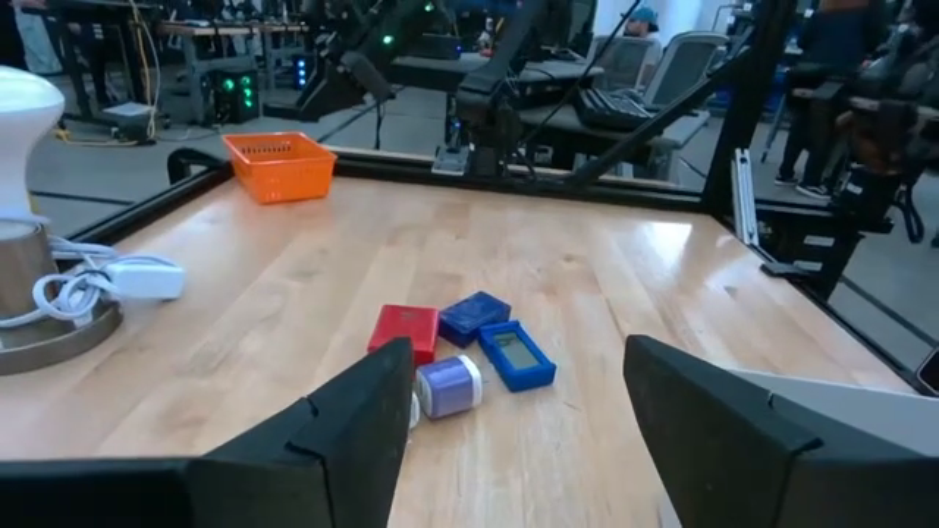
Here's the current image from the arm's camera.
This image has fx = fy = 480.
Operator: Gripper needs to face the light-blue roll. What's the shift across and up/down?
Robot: 0.027 m left, then 0.116 m down.
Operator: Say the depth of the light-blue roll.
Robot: 0.300 m.
